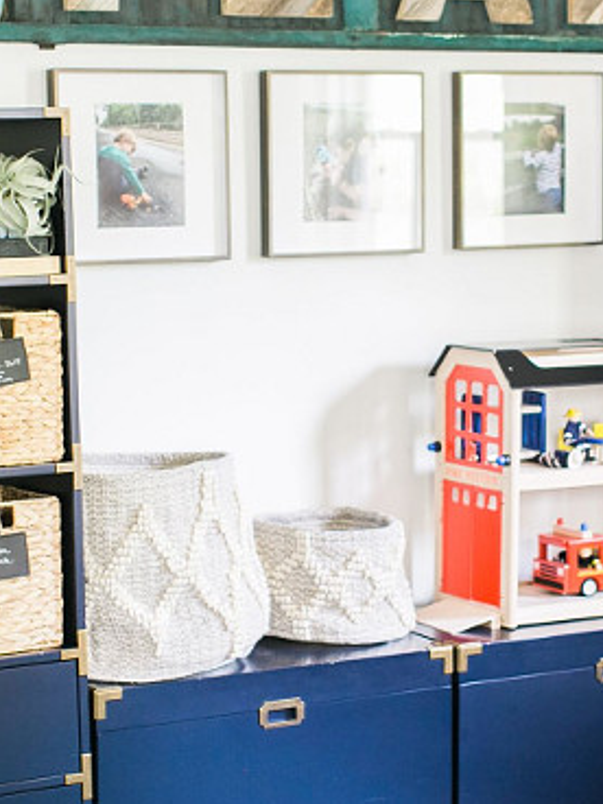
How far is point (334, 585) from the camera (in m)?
3.80
